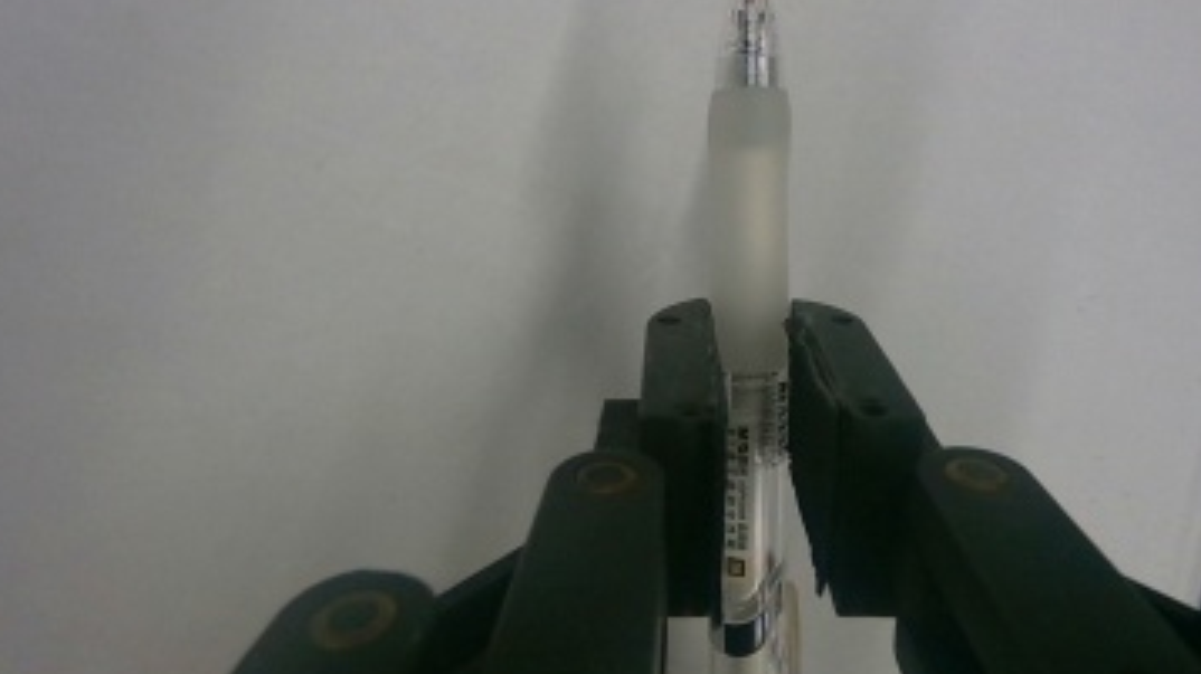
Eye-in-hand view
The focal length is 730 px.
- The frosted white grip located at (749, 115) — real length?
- about 3.2 centimeters
